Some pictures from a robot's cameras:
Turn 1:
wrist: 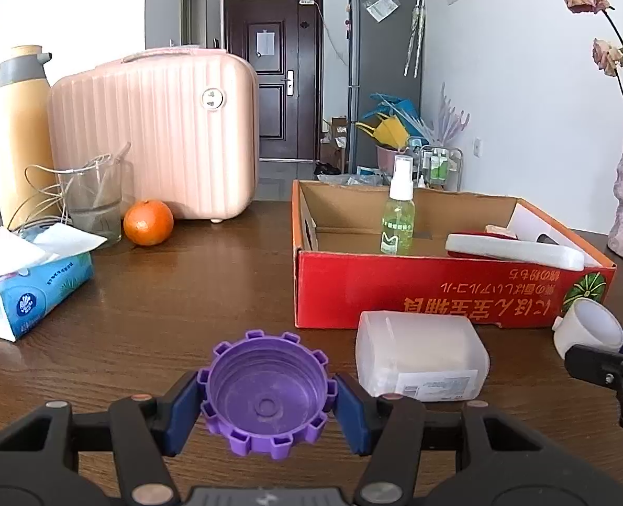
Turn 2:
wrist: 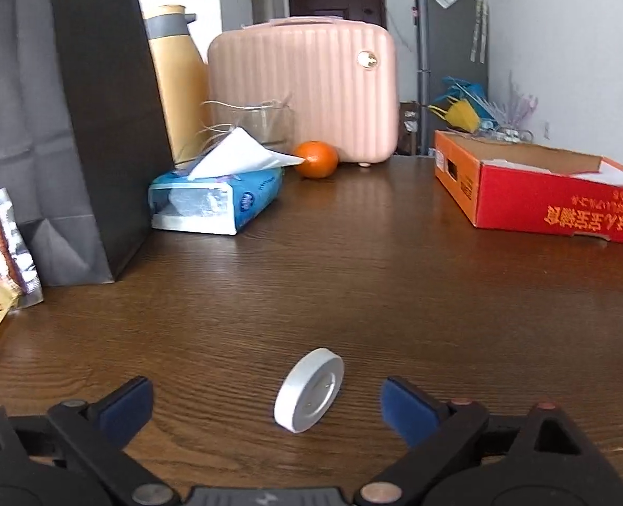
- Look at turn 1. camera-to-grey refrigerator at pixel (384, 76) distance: 281 centimeters.
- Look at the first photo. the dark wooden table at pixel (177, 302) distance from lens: 35 centimeters.
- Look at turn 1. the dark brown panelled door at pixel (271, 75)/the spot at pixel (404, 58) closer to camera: The spot at pixel (404, 58).
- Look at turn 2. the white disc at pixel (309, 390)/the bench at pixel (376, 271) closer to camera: The white disc.
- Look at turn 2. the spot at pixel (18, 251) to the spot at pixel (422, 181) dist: 51 centimeters.
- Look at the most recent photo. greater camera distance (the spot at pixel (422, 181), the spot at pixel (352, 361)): The spot at pixel (422, 181).
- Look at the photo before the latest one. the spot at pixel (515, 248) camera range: 31 centimeters.
